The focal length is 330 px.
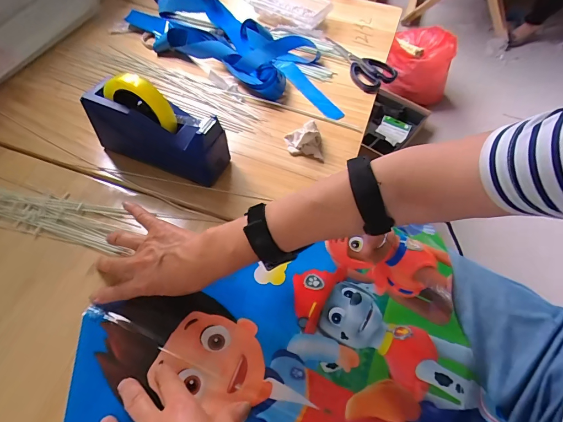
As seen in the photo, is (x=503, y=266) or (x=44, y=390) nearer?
(x=44, y=390)

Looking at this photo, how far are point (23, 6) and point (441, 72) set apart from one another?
1288 mm

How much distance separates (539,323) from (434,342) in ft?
0.396

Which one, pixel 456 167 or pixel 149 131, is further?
pixel 149 131

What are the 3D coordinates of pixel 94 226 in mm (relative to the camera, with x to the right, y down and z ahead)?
(-259, 22, 465)

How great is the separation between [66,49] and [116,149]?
349 mm

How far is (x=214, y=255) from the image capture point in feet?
1.123

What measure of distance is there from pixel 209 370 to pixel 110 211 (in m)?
0.268

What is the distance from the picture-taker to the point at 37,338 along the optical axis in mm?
390

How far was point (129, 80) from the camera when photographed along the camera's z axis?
0.448m

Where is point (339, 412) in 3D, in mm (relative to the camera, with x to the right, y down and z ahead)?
(63, 218, 357)

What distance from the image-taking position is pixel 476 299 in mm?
406

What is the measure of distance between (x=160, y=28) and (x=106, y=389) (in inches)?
27.66

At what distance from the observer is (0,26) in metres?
0.677

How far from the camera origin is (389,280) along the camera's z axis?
440mm

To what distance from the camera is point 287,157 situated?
1.839 feet

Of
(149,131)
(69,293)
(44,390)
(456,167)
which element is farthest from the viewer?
(149,131)

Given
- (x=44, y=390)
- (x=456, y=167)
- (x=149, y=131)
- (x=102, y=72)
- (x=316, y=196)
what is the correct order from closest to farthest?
(x=456, y=167) < (x=316, y=196) < (x=44, y=390) < (x=149, y=131) < (x=102, y=72)

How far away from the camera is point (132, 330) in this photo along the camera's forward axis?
1.297ft

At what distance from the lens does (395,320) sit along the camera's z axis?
41.4 centimetres

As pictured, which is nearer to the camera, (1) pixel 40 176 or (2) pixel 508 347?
(2) pixel 508 347

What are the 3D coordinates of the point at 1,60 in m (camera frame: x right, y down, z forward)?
(-0.532, -0.287, 0.642)

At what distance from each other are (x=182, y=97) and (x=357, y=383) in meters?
0.560
